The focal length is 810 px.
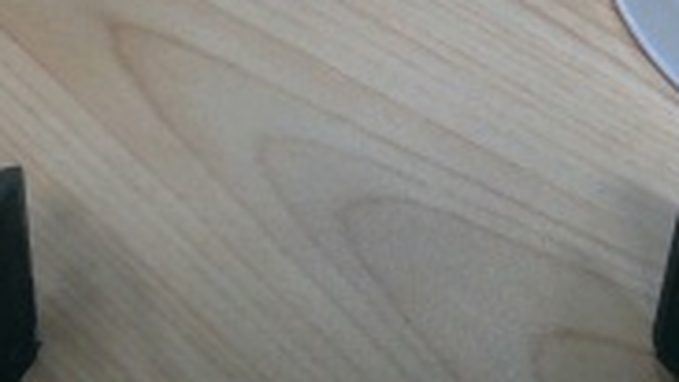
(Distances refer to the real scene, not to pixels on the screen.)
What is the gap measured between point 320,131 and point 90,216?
0.112ft

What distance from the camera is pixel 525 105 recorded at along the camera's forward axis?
12.0 cm

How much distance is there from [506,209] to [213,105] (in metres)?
0.044

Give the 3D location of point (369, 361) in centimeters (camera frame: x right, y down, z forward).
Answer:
(0.3, 2.1, 10.1)

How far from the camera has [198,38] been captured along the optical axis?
0.398ft

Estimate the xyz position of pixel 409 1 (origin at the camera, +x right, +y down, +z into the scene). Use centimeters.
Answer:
(1.1, -3.0, 12.7)

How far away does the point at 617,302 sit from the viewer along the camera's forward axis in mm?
107

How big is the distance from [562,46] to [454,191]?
0.031 meters

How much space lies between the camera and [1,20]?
120 mm

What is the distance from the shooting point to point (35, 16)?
12.1 centimetres

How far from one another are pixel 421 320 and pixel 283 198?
2.4 centimetres

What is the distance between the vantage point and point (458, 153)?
115mm

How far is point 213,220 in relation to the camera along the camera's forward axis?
0.108 metres

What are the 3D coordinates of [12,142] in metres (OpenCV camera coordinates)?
(-0.046, -0.007, 0.111)

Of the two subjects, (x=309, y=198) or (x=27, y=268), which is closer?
(x=27, y=268)

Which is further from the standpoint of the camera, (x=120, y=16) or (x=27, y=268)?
(x=120, y=16)

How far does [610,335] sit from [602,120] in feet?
0.106

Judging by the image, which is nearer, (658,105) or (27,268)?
(27,268)

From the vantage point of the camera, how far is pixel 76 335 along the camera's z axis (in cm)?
9.9

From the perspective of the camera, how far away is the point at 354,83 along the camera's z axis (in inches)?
4.71

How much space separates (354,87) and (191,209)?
31mm
